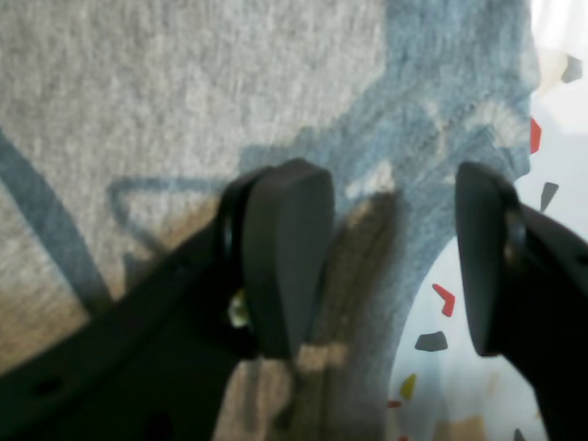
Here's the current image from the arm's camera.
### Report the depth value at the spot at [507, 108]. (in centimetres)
Looks like 12.7 centimetres.

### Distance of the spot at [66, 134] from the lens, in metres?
It's 0.144 metres away.

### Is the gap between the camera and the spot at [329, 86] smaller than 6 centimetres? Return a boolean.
false

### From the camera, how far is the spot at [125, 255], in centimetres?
15.1 centimetres.

